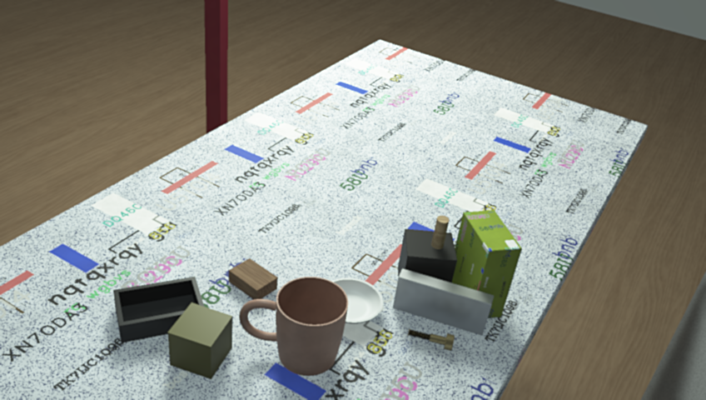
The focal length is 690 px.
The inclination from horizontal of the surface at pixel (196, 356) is 90 degrees.
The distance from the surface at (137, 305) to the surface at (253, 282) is 139 mm.
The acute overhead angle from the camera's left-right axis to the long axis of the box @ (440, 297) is 19 degrees.
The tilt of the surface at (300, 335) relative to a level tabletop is 89 degrees.
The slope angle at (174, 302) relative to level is 0 degrees.
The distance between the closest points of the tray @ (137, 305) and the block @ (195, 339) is 9 mm.
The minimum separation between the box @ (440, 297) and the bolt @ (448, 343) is 27 mm.
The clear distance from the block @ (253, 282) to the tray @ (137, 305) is 45 mm.
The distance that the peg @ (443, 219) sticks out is 41 mm.
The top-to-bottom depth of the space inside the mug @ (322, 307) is 76 mm.
